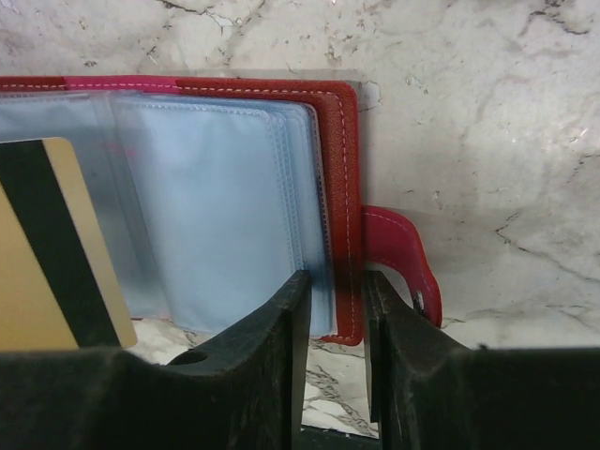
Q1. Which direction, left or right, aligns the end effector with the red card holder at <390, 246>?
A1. right

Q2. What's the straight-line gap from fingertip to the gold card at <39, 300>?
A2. 10 cm

